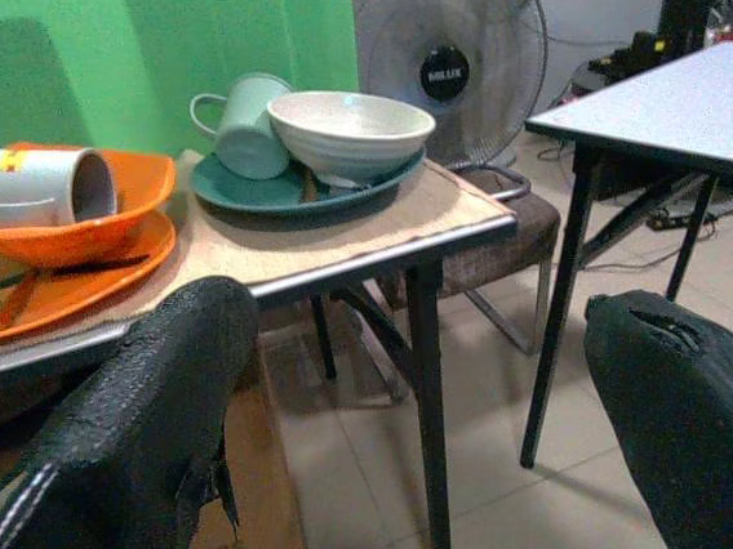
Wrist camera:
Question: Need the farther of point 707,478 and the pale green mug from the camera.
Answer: pale green mug

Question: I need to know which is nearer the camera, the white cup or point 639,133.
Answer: white cup

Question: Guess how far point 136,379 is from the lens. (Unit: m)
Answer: 0.064

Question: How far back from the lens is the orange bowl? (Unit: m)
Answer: 0.334

